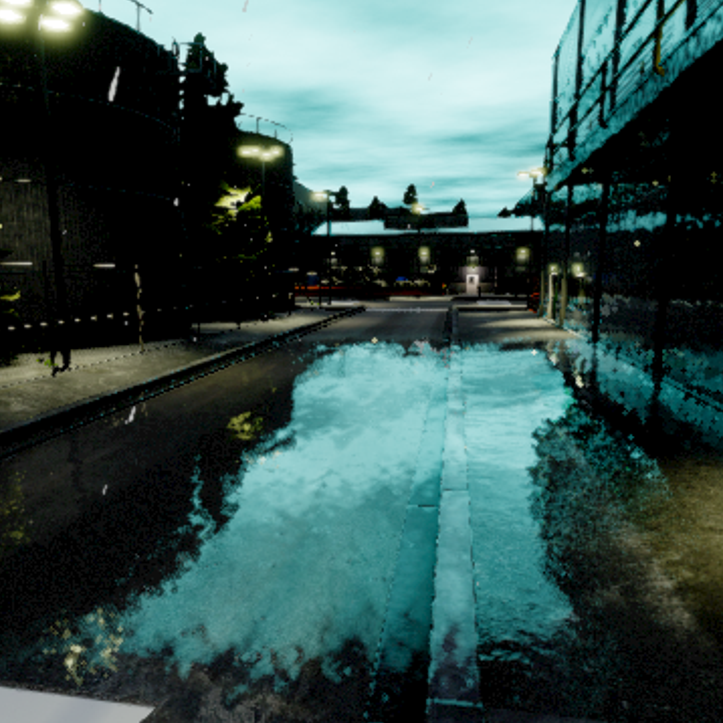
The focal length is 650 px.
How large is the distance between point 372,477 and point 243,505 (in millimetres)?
2059

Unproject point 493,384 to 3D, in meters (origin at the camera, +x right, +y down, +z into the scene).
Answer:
(3.63, 0.74, 18.36)

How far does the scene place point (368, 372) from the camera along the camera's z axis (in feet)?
63.1

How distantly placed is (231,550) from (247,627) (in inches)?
61.8

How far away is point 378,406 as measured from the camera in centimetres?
1422

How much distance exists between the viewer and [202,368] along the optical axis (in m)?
19.4

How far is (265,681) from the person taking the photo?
4.44m

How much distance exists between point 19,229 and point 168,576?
20.5 meters

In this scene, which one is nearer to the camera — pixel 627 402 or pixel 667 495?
pixel 667 495

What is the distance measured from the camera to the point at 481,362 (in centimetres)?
2297

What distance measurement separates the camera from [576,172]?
14.4 m

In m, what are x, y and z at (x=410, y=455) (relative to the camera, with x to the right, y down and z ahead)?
(0.76, 1.55, 10.38)

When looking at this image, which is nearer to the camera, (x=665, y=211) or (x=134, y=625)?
(x=134, y=625)

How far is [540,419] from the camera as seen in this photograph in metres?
13.7

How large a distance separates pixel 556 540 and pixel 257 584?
365 cm

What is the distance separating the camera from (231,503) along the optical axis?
8042mm

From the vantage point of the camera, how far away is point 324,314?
47626 millimetres

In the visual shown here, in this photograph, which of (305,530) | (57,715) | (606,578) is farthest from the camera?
(305,530)

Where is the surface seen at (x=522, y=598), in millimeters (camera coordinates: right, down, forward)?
(1521, 2299, 6171)

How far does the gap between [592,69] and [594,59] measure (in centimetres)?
39

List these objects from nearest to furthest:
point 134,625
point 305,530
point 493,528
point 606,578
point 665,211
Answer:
point 134,625 < point 606,578 < point 305,530 < point 493,528 < point 665,211

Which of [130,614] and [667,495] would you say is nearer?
[130,614]

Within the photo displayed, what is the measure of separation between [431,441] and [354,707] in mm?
6982
